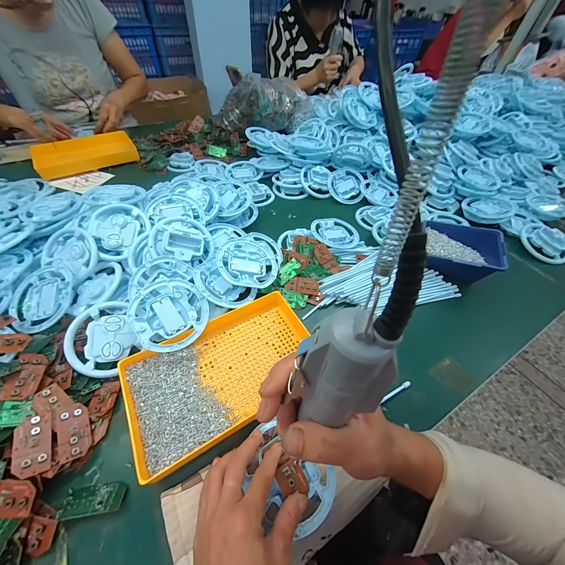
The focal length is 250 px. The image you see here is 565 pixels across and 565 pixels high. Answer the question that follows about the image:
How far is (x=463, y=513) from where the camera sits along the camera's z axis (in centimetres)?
19.0

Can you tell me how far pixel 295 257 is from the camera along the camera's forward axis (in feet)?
1.551

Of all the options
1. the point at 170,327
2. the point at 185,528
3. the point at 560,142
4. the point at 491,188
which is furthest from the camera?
the point at 560,142

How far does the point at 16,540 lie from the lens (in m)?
0.234

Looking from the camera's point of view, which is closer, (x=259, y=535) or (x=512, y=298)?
(x=259, y=535)

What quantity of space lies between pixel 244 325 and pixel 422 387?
0.912ft

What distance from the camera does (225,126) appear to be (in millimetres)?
815

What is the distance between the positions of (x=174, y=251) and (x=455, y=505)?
436 millimetres

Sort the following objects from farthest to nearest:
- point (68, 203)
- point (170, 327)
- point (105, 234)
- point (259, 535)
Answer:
point (68, 203) → point (105, 234) → point (170, 327) → point (259, 535)

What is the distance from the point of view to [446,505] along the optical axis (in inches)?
7.62

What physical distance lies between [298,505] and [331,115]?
0.982 metres

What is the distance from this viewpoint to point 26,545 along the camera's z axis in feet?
0.775

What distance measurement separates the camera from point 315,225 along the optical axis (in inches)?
21.46

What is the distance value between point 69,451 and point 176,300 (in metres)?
0.203

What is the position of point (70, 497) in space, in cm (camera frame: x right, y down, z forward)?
(-22.8, 23.1, 26.5)

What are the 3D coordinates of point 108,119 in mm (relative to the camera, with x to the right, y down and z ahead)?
(-562, -529, 796)

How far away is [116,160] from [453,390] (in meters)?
0.981

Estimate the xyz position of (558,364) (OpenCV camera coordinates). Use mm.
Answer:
(1252, 371, 1115)

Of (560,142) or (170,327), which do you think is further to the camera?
(560,142)

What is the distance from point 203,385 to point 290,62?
4.476ft

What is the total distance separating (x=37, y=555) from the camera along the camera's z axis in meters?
0.235

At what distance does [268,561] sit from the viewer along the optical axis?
196mm
